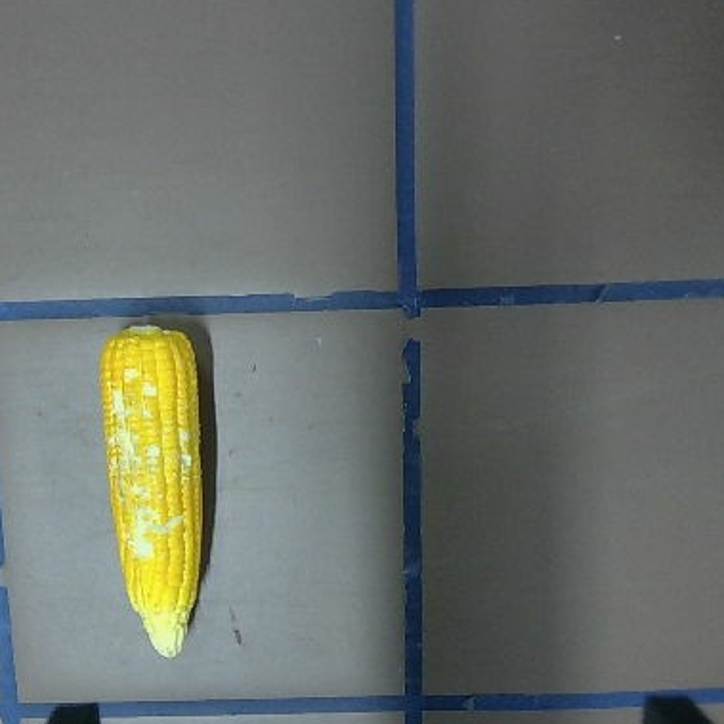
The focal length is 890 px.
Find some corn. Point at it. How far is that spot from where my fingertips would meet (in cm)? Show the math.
Where the fingertips would meet: at (364, 722), depth ≈ 16.0 cm
Corn: at (148, 367), depth ≈ 43.8 cm
Forward = object depth - fingertip depth = 43.8 - 16.0 = 27.8 cm
Right of the fingertips ≈ -8.5 cm
Down from the fingertips ≈ -7.6 cm
Straight-line distance = sqrt(forward^2 + right^2 + down^2) = sqrt(27.8^2 + (-8.5)^2 + (-7.6)^2) = 30.0 cm
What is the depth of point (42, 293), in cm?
47.9
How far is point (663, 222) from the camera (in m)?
0.467
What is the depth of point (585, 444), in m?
0.489
